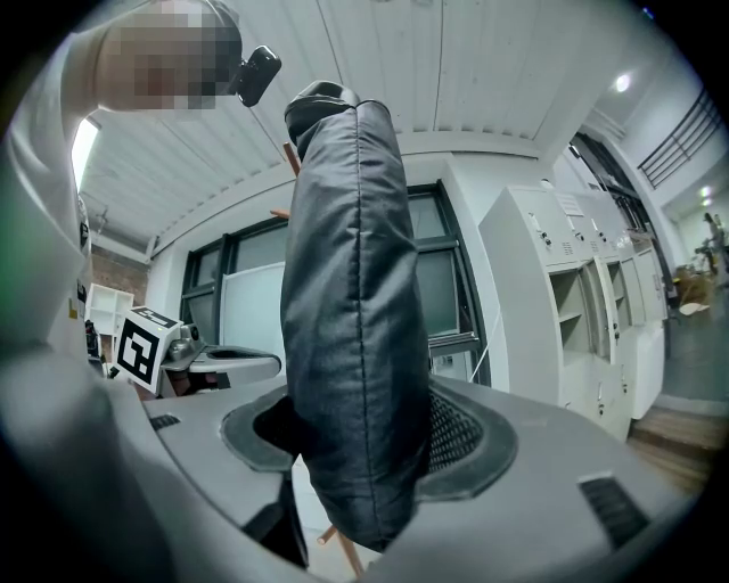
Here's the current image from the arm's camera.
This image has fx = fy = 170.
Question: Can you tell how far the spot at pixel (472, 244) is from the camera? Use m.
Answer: 1.18 meters

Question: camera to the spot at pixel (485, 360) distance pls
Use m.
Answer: 1.12 meters

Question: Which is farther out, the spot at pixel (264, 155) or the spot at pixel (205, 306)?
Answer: the spot at pixel (205, 306)

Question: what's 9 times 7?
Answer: 63

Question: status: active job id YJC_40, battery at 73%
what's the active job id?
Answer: the active job id is YJC_40.

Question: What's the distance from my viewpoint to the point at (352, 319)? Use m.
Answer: 0.07 meters

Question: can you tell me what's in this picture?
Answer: it's a fisheye view of an indoor room with a long dark fabric bundle standing upright in front of a grey gripper, with windows and pale lockers behind it and a person with a blurred face at the upper left.

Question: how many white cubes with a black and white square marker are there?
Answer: just one

